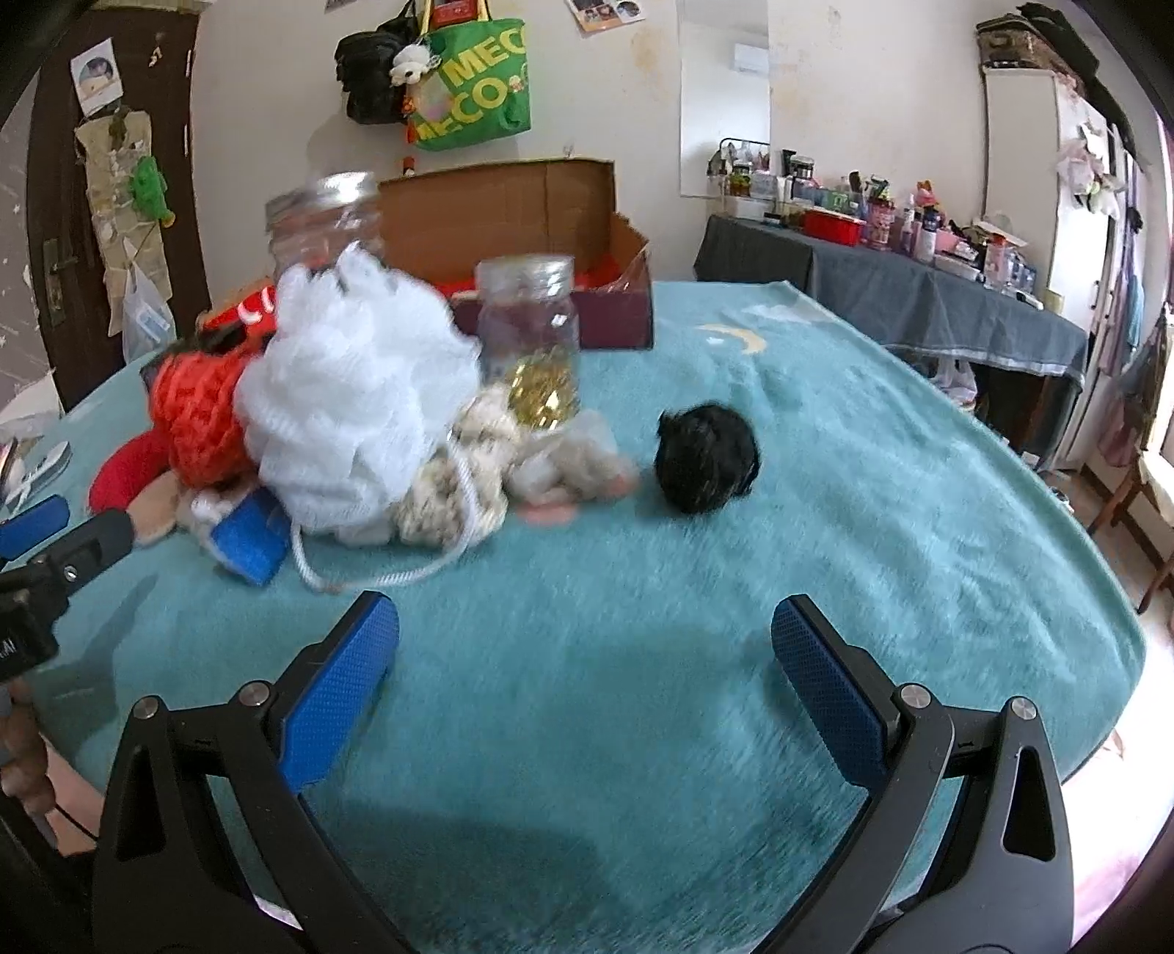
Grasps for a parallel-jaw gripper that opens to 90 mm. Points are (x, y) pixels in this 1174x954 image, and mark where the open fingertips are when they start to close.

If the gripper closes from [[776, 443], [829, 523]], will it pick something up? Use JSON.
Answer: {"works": false, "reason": "misses"}

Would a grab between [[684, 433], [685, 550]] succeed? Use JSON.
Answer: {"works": true}

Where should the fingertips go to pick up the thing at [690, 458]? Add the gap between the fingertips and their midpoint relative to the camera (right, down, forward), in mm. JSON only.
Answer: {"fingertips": [[625, 470], [782, 496]], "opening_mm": 59, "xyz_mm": [44, 6, 160]}

